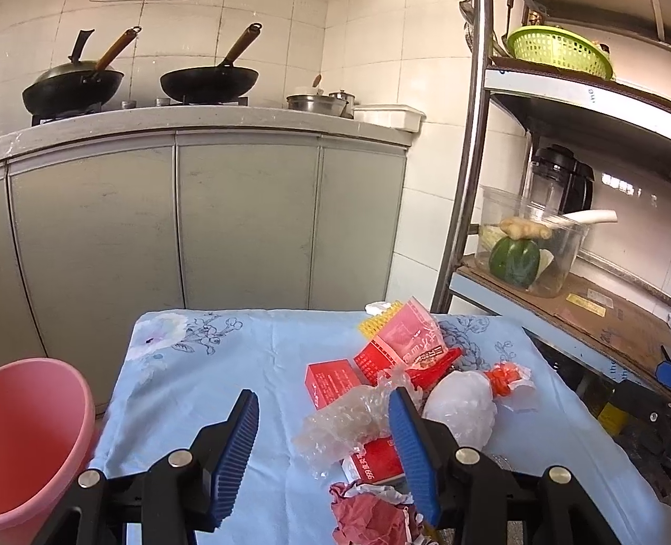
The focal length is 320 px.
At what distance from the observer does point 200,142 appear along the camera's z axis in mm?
653

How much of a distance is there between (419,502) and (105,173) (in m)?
0.740

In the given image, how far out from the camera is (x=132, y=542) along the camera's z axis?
124 millimetres

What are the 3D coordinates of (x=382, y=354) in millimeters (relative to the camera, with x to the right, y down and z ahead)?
(47, 80, 310)

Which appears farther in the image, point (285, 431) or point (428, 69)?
point (428, 69)

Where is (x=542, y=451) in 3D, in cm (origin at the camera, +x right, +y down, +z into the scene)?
(20.5, 16.5, 23.3)

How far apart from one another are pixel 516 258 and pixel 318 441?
0.465m

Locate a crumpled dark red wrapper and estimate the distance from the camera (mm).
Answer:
(376,537), 132 mm

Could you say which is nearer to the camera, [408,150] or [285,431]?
[285,431]

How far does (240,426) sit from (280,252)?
2.725 ft

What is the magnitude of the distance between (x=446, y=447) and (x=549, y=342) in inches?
19.50

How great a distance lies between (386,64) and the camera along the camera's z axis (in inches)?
41.95

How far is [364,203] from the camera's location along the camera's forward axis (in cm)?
104.6

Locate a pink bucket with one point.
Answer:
(13, 432)

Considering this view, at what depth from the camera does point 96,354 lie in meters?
0.627

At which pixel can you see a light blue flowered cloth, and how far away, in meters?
(223, 358), 0.323 meters

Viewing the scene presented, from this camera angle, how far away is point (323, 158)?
0.885m

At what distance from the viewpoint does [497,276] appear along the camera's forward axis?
530 millimetres

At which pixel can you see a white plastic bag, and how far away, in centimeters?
(460,411), 20.3 centimeters

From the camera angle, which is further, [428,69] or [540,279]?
[428,69]

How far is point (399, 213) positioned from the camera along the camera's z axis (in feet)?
3.845
